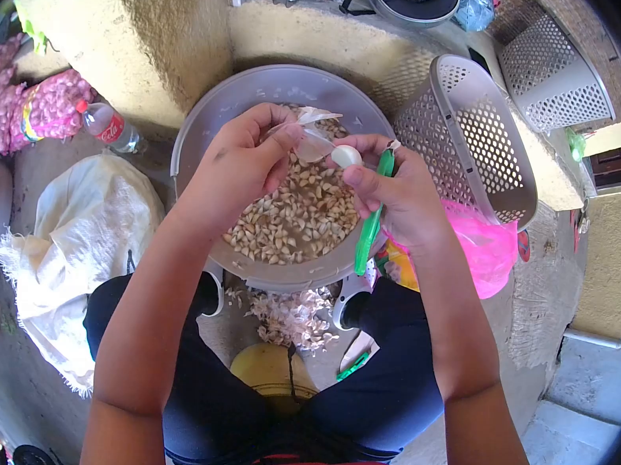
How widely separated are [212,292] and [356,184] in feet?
1.71

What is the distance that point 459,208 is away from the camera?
47.7 cm

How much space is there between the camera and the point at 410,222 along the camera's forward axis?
0.601ft

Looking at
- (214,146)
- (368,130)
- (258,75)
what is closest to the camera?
(214,146)

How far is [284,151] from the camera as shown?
6.94 inches

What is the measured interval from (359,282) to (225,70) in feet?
2.36

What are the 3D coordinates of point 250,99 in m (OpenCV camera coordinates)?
(-0.161, -0.373, 0.592)

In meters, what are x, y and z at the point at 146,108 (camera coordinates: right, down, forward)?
(-0.359, -0.280, 0.397)

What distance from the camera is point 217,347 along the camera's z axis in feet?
2.10

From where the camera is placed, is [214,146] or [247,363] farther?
[247,363]

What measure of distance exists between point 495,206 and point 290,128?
0.70 meters

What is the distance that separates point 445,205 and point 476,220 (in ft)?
0.39

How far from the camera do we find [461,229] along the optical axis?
0.42 metres

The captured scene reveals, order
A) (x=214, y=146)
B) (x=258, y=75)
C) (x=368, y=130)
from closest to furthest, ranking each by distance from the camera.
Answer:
(x=214, y=146) < (x=258, y=75) < (x=368, y=130)

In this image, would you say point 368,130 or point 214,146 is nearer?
point 214,146

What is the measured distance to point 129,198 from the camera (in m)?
0.40

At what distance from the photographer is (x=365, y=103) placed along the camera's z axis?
1.850 ft

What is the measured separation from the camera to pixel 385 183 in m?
0.17

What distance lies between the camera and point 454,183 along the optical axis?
453mm

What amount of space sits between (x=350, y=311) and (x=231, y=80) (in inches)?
26.90

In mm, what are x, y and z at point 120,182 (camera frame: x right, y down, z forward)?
(-386, -105, 379)

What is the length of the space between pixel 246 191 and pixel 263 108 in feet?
0.23

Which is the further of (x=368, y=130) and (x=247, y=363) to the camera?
(x=368, y=130)
